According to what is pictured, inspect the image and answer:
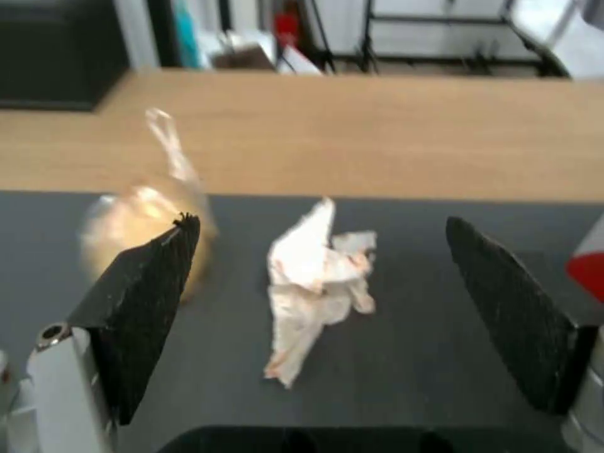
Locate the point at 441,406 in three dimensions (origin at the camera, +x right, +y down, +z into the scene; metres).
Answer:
(0.090, 0.088, 0.198)

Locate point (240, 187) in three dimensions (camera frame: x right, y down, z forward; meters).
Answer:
(-0.065, -0.030, 0.317)

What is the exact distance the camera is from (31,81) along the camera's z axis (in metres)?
0.41

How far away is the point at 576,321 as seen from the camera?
7.0cm

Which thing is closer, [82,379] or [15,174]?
[82,379]

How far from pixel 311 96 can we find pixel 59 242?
0.33 meters

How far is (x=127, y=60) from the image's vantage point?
476 millimetres

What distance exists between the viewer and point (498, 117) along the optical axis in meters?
0.45

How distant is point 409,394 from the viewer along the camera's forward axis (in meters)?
0.20

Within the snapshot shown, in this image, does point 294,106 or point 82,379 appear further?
point 294,106

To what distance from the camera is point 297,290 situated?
22.0cm

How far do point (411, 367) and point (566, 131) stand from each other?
1.364 ft

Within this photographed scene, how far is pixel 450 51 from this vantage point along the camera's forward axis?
2.57 m

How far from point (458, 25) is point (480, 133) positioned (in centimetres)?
253.7

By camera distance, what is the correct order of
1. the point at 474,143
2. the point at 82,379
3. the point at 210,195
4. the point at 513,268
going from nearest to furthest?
the point at 82,379 → the point at 513,268 → the point at 210,195 → the point at 474,143

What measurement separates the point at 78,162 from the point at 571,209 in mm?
549

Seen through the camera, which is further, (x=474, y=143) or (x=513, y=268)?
(x=474, y=143)

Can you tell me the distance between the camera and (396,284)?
9.99 inches

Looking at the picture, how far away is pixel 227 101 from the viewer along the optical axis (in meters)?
0.43

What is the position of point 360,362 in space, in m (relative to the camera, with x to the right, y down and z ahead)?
(0.040, 0.072, 0.213)

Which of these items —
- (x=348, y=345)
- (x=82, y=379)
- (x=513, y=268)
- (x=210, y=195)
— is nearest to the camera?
(x=82, y=379)

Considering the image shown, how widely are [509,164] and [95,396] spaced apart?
0.44 metres

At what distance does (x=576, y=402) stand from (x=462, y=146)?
363mm
